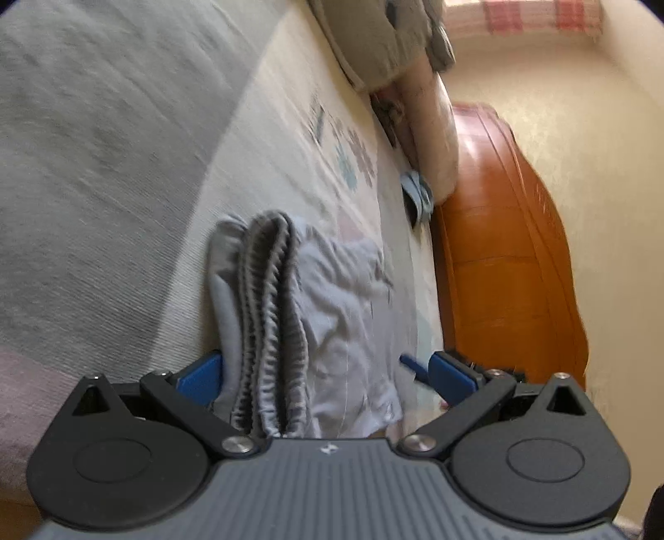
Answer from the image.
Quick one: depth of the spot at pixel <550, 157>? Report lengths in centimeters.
131.0 cm or so.
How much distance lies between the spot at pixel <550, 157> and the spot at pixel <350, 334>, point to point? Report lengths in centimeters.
~177.5 cm
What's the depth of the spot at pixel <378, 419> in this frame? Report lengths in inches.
Estimated at 12.6 in.
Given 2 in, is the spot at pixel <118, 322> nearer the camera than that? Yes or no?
No
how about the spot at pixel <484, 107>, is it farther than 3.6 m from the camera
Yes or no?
No
